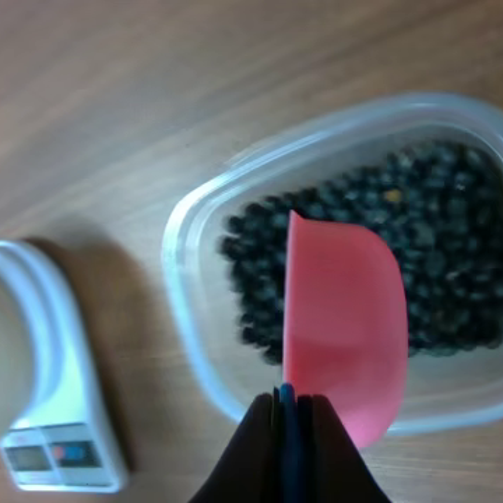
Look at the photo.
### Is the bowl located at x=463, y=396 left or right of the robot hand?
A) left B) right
B

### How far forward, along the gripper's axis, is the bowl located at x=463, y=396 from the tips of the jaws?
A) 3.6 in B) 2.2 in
B

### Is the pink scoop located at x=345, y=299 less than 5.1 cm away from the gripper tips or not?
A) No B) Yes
B

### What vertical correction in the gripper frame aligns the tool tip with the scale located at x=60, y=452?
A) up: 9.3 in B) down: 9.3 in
B

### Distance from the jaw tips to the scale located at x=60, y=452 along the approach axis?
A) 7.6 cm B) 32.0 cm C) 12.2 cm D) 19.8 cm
D

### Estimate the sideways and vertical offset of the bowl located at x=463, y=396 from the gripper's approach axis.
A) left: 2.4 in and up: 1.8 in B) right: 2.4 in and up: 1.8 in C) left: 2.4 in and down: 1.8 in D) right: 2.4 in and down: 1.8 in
D

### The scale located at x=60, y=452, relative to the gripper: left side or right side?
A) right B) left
B

